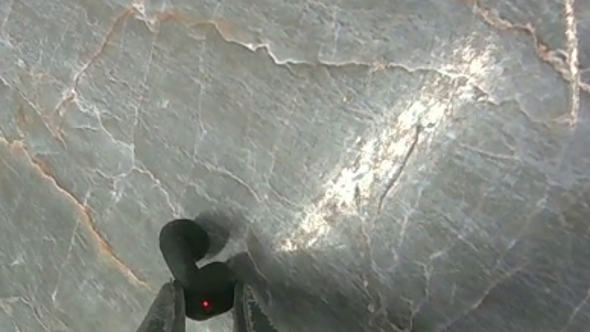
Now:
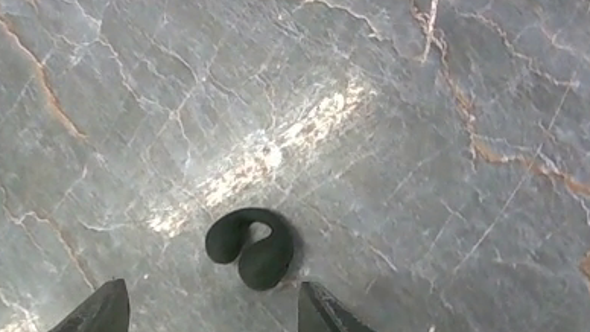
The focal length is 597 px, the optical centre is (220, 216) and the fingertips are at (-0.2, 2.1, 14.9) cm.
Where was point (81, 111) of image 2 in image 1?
[136, 255]
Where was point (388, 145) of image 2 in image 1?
[544, 253]
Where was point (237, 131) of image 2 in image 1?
[324, 259]
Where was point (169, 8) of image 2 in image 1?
[204, 114]
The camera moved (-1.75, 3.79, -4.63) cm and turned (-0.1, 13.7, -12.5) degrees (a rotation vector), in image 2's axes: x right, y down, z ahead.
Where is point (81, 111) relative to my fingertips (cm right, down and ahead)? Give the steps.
Same point in image 1: (136, 255)
Lens distortion: small
With the camera's turn undone = (136, 255) rotated by (0.1, -13.7, 12.5) degrees = (-24, 220)
Shift in y = 220 - 111 = 109 px
Pixels from centre = 220 - 216 = 4 px
Depth = (focal length × move down - pixels from centre × move ahead) / shift = (597 × 3.79 - 4 × (-4.63)) / 109 = (2262.63 - (-18.52)) / 109 = 2281.15 / 109 = 20.9 cm
Right of the camera = (x - centre x) × depth / focal length = (81 - 220) × 20.9 / 597 = -4.9 cm
Down from the camera = (y - centre y) × depth / focal length = (111 - 216) × 20.9 / 597 = -3.7 cm
Offset = (right, down, depth) - fingertips = (-4.9, -3.7, 20.9) - (-0.2, 2.1, 14.9) = (-4.7, -5.8, 6.0) cm
Would the fingertips close on that exact spot? no
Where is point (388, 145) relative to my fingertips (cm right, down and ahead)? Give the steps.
Same point in image 1: (544, 253)
Lens distortion: small
With the camera's turn undone = (544, 253) rotated by (0.1, -13.7, 12.5) degrees = (365, 297)
Shift in y = 297 - 145 = 152 px
Pixels from centre = 297 - 216 = 81 px
Depth = (focal length × move down - pixels from centre × move ahead) / shift = (597 × 3.79 - 81 × (-4.63)) / 152 = (2262.63 - (-375.03)) / 152 = 2637.66 / 152 = 17.4 cm
Right of the camera = (x - centre x) × depth / focal length = (388 - 220) × 17.4 / 597 = 4.9 cm
Down from the camera = (y - centre y) × depth / focal length = (145 - 216) × 17.4 / 597 = -2.1 cm
Offset = (right, down, depth) - fingertips = (4.9, -2.1, 17.4) - (-0.2, 2.1, 14.9) = (5.1, -4.2, 2.5) cm
Would the fingertips close on that exact spot? no
